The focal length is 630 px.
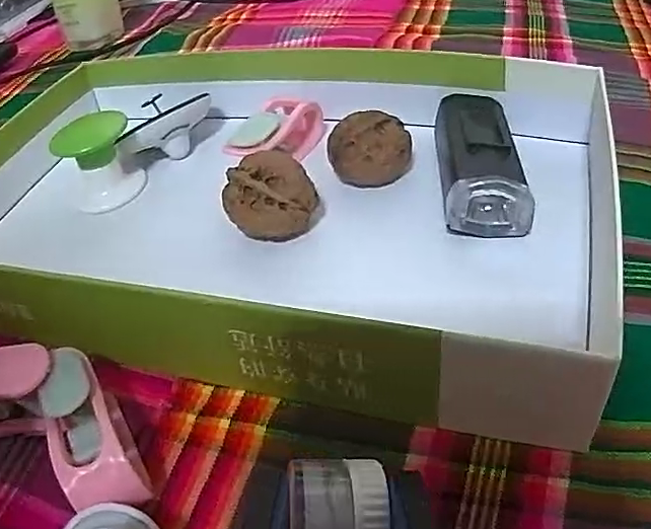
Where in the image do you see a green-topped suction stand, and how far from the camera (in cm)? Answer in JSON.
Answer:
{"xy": [98, 161], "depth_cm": 23.2}

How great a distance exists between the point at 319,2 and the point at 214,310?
33.0cm

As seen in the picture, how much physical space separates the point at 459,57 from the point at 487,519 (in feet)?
0.560

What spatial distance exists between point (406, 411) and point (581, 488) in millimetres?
46

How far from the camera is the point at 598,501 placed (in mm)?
126

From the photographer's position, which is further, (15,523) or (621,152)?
(621,152)

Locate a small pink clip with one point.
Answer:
(286, 138)

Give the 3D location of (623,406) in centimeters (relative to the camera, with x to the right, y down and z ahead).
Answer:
(7.6, 3.5, 14.3)

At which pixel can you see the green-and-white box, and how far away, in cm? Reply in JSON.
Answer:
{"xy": [235, 353], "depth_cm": 15.0}

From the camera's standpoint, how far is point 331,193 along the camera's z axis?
226 mm

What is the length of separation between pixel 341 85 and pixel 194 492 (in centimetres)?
17.4

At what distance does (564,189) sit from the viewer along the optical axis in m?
0.211

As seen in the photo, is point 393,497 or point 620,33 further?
point 620,33

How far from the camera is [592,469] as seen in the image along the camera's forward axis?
0.132 meters

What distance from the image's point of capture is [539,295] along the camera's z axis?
0.175m

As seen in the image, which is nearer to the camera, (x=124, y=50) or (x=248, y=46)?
(x=248, y=46)

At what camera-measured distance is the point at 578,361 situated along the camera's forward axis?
0.116 metres

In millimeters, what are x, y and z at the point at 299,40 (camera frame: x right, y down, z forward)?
(-15, -130, 345)

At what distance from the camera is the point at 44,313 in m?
0.170

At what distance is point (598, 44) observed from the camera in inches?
12.48
